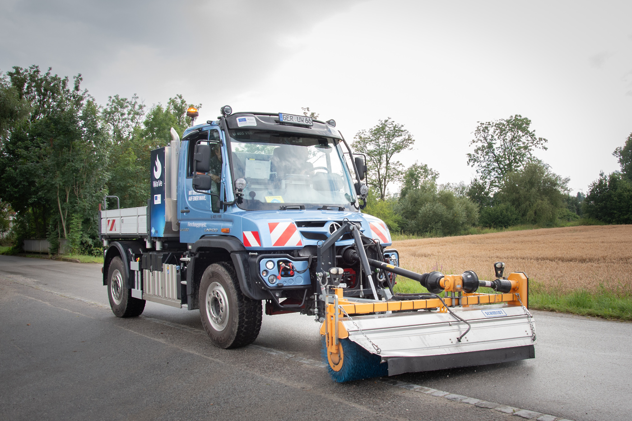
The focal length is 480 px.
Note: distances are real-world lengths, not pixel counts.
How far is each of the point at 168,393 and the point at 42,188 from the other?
28.0m

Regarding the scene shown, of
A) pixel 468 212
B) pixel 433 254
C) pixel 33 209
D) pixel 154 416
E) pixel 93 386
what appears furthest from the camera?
pixel 468 212

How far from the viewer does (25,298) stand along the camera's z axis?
1085 centimetres

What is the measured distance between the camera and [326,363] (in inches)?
203

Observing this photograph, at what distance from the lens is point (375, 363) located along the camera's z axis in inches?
177

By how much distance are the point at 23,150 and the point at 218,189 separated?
27289 millimetres

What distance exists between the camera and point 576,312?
8.02 metres

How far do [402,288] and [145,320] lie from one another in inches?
213

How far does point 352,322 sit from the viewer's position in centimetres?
415

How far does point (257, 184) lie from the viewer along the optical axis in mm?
6055

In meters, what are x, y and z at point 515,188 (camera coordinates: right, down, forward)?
(22.68, -2.47, 54.81)

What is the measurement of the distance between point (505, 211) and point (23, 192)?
46.7 m

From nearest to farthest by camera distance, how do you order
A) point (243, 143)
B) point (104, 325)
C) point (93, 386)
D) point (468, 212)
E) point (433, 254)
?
point (93, 386) < point (243, 143) < point (104, 325) < point (433, 254) < point (468, 212)

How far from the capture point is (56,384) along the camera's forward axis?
475 cm

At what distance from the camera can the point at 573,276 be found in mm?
11102

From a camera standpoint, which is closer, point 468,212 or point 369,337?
point 369,337

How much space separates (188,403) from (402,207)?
182ft

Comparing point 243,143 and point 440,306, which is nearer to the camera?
point 440,306

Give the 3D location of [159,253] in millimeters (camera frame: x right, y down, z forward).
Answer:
(-2460, 679, 7551)

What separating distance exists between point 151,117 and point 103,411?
4981 cm

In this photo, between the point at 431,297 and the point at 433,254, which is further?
the point at 433,254

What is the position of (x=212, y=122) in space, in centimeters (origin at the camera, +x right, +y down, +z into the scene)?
(-140, -118, 651)

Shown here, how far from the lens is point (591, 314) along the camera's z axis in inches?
310
